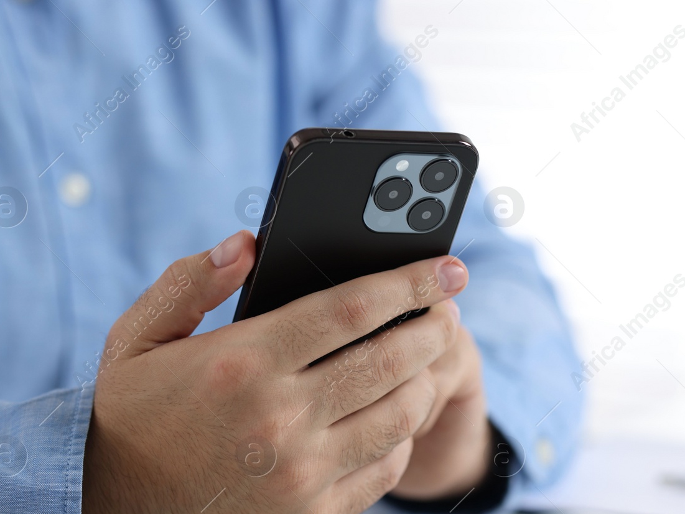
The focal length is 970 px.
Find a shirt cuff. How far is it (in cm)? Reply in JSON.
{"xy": [3, 501], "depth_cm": 36.4}
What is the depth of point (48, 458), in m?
0.367
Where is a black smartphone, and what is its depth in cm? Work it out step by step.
Position in the image: (354, 210)
Opposite edges: (239, 298), (472, 144)
Apparent size = √((472 - 239)² + (298 - 144)²) = 279 px
Actual size ≈ 10.6 cm
Depth = focal length × actual size / apparent size = 970 × 10.6 / 279 = 36.9 cm
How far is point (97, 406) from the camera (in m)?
0.377
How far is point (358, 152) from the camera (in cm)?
35.0
